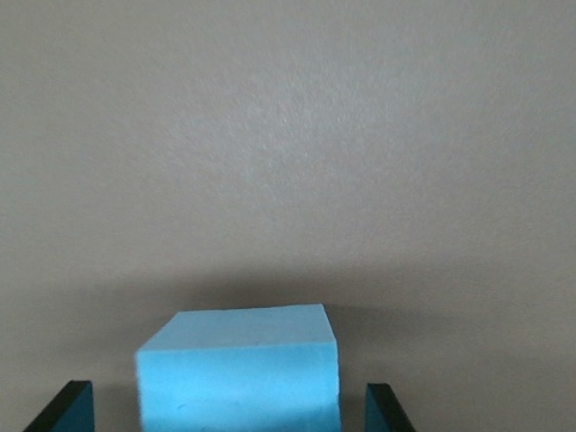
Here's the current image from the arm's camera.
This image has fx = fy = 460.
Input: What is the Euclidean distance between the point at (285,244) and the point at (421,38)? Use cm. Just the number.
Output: 9.5
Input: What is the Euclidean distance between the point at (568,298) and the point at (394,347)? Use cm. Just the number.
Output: 6.9
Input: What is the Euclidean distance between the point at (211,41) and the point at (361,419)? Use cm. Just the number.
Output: 16.0
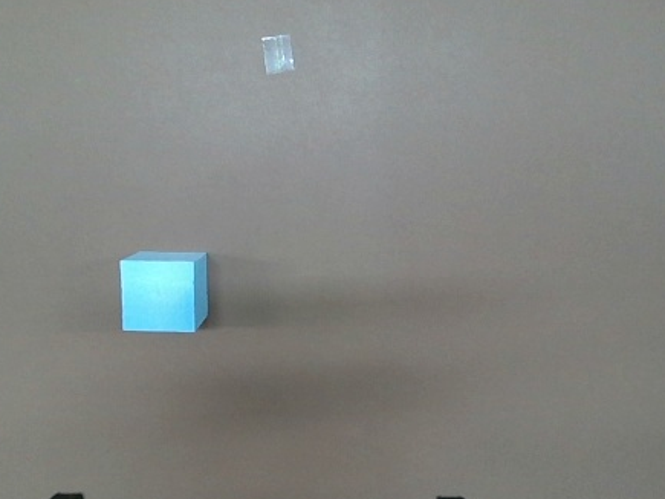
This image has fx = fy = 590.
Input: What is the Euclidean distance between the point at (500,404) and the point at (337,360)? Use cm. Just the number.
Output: 15.7
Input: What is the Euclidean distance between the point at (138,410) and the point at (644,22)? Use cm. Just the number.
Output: 55.1
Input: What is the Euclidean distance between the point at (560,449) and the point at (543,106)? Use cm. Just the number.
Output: 31.2
